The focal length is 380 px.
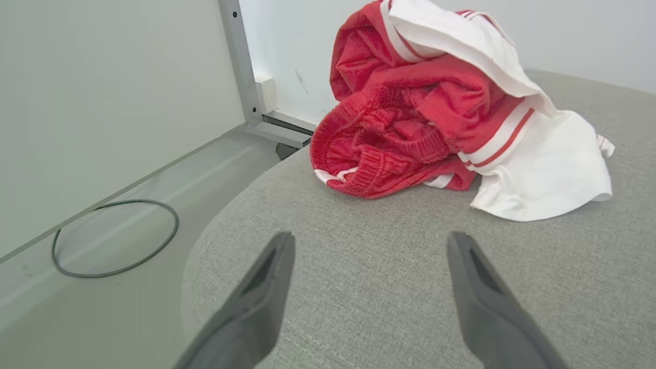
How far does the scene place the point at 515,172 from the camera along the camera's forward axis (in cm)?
26.4

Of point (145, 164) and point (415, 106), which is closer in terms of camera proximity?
point (415, 106)

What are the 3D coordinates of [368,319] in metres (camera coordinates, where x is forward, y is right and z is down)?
(0.220, 0.024, 0.082)

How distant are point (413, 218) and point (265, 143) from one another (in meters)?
0.928

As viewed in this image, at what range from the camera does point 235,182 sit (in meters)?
1.067

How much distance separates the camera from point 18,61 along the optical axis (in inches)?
24.99

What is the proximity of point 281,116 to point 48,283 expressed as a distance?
0.656 metres

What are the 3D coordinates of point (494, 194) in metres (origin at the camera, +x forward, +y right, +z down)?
(0.251, 0.115, 0.007)

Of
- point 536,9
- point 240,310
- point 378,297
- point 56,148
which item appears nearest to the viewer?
point 240,310

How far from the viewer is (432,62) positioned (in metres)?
0.261

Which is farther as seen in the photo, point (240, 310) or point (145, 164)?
point (145, 164)

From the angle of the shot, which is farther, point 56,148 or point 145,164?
point 145,164

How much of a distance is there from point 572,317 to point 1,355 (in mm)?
854

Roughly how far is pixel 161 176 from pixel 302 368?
0.838 meters

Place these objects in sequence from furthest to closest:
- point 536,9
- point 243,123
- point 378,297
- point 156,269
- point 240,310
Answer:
point 243,123 → point 156,269 → point 536,9 → point 378,297 → point 240,310

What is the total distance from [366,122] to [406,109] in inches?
1.35

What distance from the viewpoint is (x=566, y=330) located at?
0.613ft

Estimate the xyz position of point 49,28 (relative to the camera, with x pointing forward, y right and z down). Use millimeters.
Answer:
(657, -439, -246)

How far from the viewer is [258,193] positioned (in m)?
0.339

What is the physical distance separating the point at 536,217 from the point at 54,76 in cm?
75.8

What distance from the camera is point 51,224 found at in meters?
0.723

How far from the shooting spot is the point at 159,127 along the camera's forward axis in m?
0.850

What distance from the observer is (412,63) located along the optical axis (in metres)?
0.277
